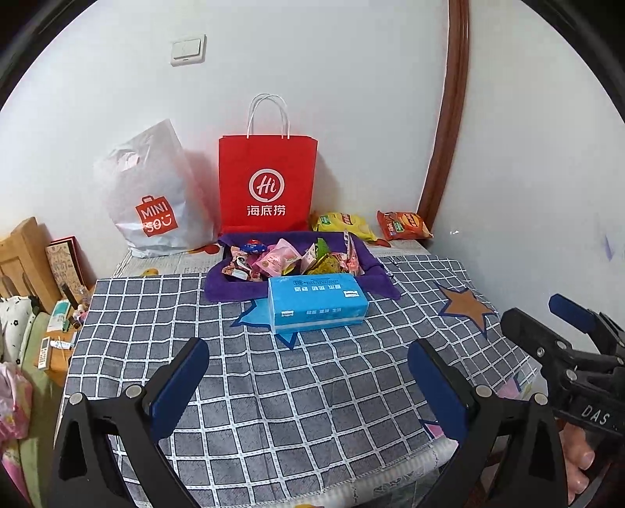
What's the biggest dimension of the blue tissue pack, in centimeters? 15.9 cm
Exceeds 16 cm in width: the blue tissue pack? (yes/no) No
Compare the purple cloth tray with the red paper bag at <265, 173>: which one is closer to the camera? The purple cloth tray
